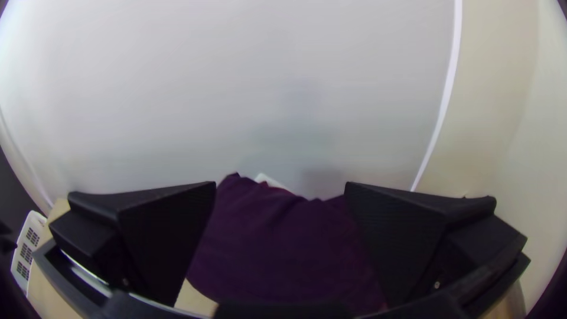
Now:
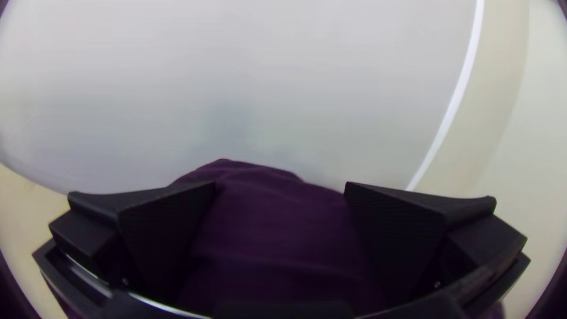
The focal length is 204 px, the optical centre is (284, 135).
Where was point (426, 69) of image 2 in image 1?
[409, 65]
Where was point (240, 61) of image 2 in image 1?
[259, 108]
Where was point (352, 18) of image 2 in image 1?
[325, 55]
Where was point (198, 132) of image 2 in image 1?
[246, 153]
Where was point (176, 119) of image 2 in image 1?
[231, 148]
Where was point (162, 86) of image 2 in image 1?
[216, 132]
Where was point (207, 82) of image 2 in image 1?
[243, 125]
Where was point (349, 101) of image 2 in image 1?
[342, 111]
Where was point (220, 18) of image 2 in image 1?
[237, 88]
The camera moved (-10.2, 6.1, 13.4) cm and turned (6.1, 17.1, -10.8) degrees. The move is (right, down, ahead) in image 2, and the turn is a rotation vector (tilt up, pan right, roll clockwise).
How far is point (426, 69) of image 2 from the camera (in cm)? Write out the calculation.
In image 1: (409, 65)
Lens distortion: too large to triangulate
Depth: about 30.8 cm
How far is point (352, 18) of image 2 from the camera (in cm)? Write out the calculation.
In image 1: (325, 55)
Lens distortion: too large to triangulate
Depth: about 23.4 cm
